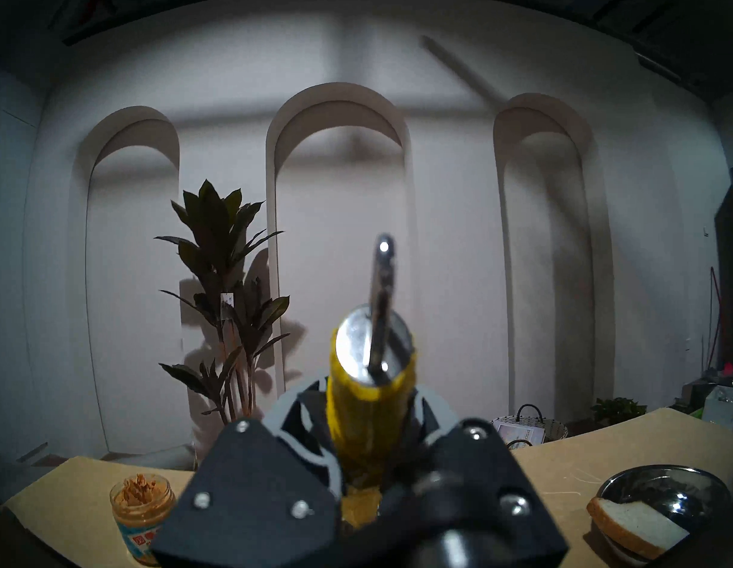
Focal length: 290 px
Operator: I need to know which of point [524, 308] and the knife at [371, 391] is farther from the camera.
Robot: point [524, 308]
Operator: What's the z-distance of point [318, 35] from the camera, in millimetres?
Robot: 1553mm
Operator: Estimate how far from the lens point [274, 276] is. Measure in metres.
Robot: 1.598m
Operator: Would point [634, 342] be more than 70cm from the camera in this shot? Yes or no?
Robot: yes
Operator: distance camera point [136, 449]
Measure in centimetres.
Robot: 161.0cm
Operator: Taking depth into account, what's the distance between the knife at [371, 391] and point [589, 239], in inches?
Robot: 93.5in
